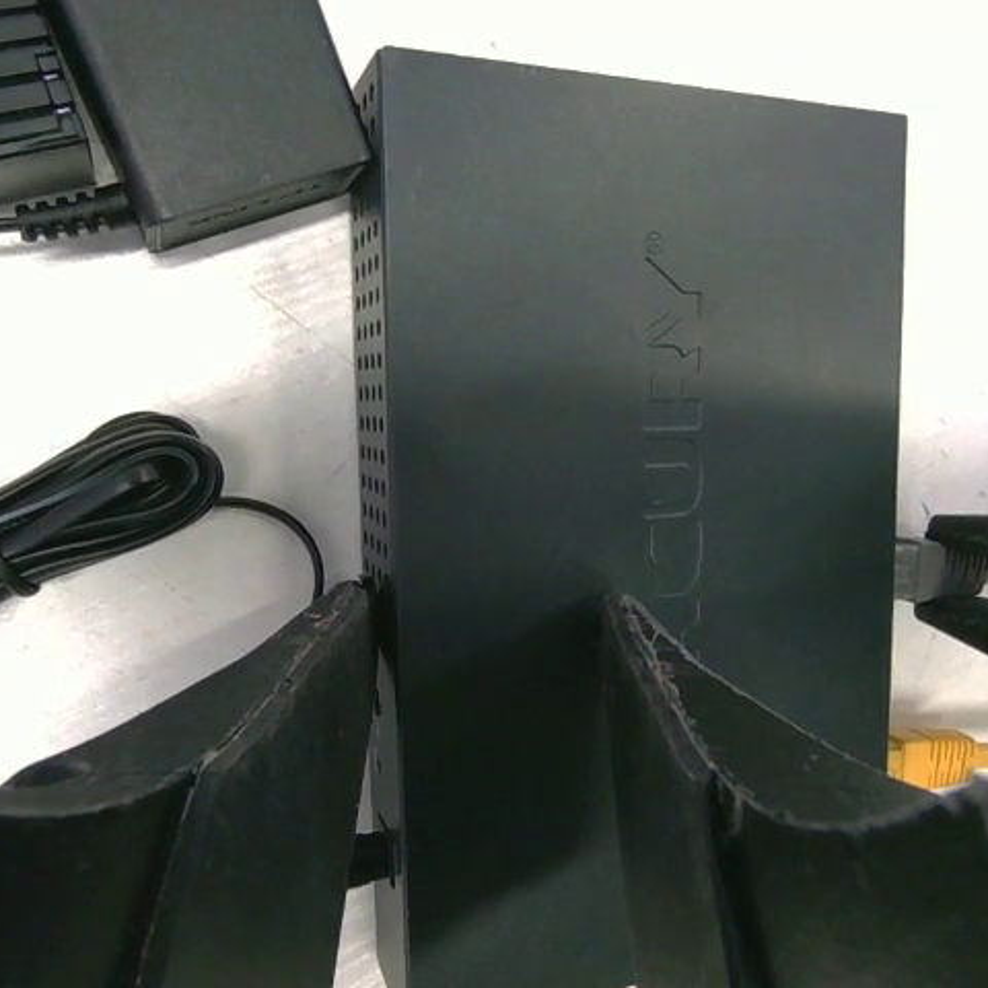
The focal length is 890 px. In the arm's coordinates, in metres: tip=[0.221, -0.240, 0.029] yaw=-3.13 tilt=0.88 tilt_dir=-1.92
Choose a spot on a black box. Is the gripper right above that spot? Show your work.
Black box: pixel (626, 237)
Where the gripper would land: (491, 606)
Gap right in the image ≈ 0.020 m
Gap up in the image ≈ 0.060 m
Image right, in the arm's axes = (cos(yaw), sin(yaw)) = (cos(-3.13), sin(-3.13)) = (-1.000, -0.012)
Image up, in the arm's axes = (-sin(yaw), cos(yaw)) = (0.012, -1.000)
Move = gap right × image right + gap up × image up = 0.020 × (-1.000, -0.012) + 0.060 × (0.012, -1.000) = (-0.019, -0.060) m
Goal = tip + move = (0.221, -0.240) + (-0.019, -0.060) = (0.202, -0.300) m
Distance to move = √((-0.019)² + (-0.060)²) = 0.063 m
Lined up (within 0.02 m)? 0.063 ≥ 0.02, so no
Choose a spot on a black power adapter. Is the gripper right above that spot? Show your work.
Black power adapter: pixel (208, 77)
Where the gripper would land: (491, 606)
Gap right in the image ≈ -0.044 m
Gap up in the image ≈ 0.077 m
Image right, in the arm's axes = (cos(yaw), sin(yaw)) = (cos(-3.13), sin(-3.13)) = (-1.000, -0.012)
Image up, in the arm's axes = (-sin(yaw), cos(yaw)) = (0.012, -1.000)
Move = gap right × image right + gap up × image up = -0.044 × (-1.000, -0.012) + 0.077 × (0.012, -1.000) = (0.045, -0.076) m
Goal = tip + move = (0.221, -0.240) + (0.045, -0.076) = (0.266, -0.316) m
Distance to move = √(0.045² + (-0.076)²) = 0.088 m
Lined up (within 0.02 m)? 0.088 ≥ 0.02, so no
